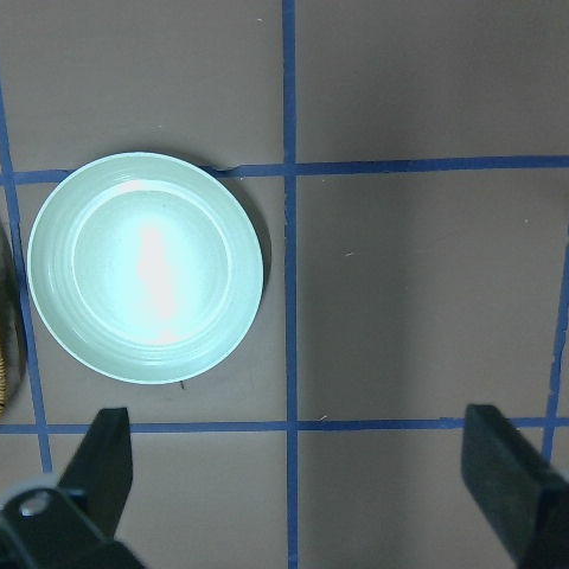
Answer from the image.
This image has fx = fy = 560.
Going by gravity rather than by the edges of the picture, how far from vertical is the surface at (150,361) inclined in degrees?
59°
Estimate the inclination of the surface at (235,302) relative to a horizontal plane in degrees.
25°
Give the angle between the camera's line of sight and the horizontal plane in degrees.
75°
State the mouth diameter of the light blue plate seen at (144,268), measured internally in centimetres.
18 cm
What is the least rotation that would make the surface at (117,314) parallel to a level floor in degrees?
2°
